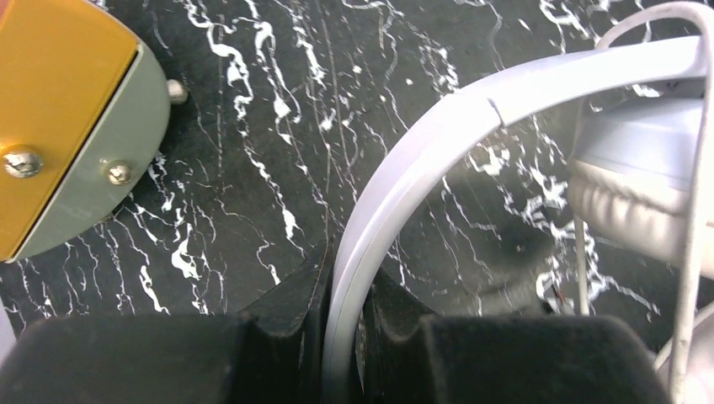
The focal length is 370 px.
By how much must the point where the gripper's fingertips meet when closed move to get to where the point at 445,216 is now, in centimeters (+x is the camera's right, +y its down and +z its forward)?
(8.5, -0.8, 16.8)

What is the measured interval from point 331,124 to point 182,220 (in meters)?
0.186

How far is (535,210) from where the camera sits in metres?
0.301

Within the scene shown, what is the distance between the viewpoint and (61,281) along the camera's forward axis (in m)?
0.416

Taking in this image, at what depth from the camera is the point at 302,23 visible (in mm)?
340

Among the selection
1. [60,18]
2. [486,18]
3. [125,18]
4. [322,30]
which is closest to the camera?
[60,18]

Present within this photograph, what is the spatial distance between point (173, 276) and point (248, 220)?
107 millimetres

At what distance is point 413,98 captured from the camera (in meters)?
0.320

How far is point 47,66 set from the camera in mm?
228

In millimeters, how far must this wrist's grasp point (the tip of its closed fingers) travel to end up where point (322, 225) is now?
195

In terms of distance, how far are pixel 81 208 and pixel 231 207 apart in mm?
129

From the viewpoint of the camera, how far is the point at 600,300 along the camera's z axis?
0.293m

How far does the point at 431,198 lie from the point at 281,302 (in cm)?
25.1

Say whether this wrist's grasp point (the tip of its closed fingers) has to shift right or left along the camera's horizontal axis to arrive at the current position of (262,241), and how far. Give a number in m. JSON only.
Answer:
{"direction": "left", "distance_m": 0.084}

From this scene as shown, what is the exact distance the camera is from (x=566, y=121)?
0.293 meters

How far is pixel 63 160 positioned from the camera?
10.96 inches

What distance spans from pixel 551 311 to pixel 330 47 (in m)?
0.301

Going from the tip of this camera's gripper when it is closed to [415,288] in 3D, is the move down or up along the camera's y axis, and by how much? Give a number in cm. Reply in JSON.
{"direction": "down", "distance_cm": 5.6}

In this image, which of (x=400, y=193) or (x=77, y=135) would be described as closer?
(x=400, y=193)

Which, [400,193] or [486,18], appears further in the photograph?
[486,18]

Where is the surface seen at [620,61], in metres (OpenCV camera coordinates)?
(0.051, -0.027, 0.068)

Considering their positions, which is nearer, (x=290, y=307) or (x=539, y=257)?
(x=290, y=307)

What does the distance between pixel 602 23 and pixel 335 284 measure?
1.068 ft

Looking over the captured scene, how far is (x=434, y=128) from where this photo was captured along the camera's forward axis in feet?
0.255

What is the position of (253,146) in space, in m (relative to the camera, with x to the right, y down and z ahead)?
(-0.095, -0.057, 0.356)

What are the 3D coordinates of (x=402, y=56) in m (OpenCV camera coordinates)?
(0.046, -0.131, 0.321)

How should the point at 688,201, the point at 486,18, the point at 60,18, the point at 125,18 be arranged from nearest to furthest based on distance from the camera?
1. the point at 688,201
2. the point at 60,18
3. the point at 486,18
4. the point at 125,18
